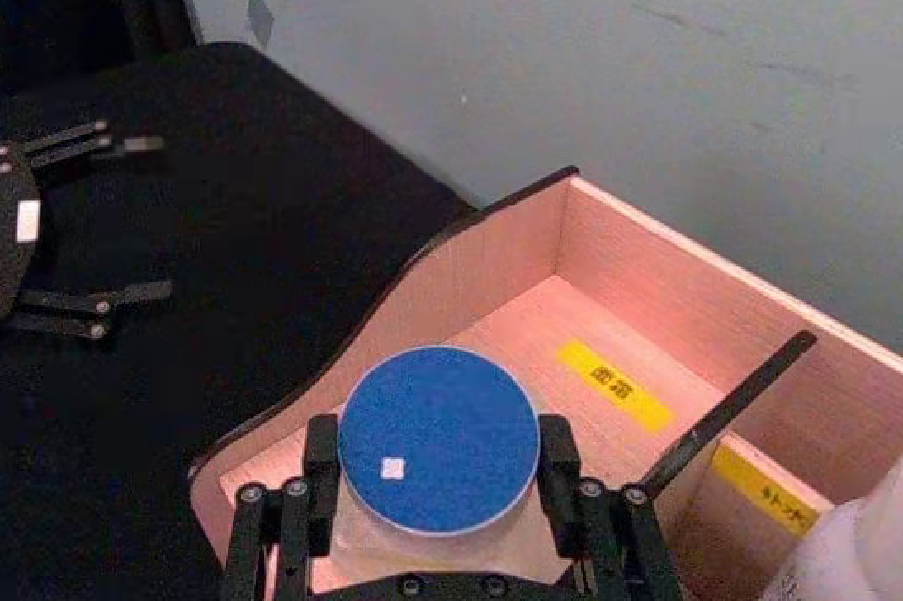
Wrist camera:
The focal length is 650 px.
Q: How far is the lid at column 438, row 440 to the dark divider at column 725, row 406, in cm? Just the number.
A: 9.4
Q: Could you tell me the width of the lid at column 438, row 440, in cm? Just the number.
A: 4.5
